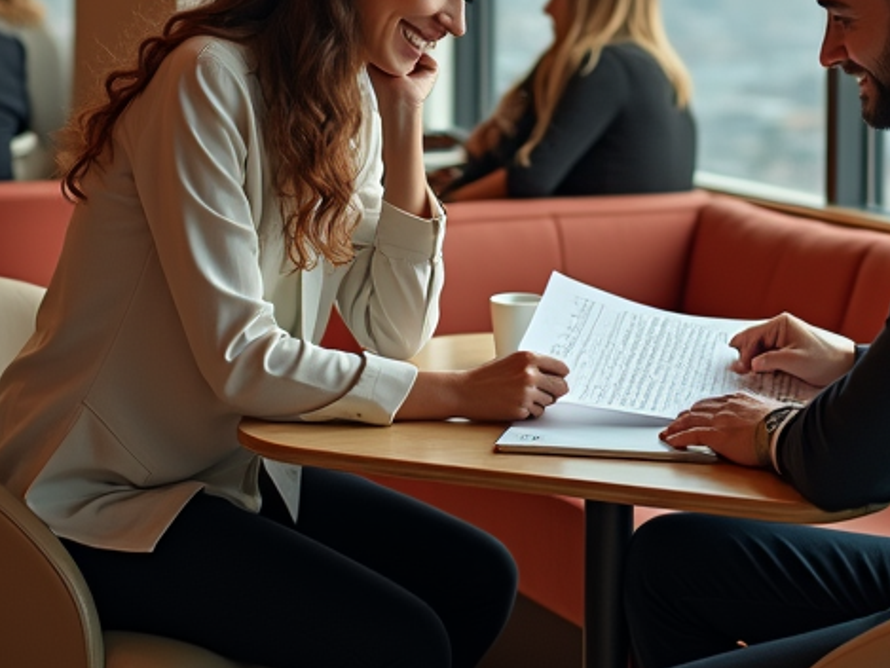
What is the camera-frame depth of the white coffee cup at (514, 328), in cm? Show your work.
Edge pixels: (502, 293), (502, 358)
Real span across the line of sight ~ 7.9 cm
Span in the image = 358 - 293 = 65 px
Focal length ~ 1850 px
Depth = focal length * real span / span in the image = 1850 * 7.9 / 65 = 224.8 cm
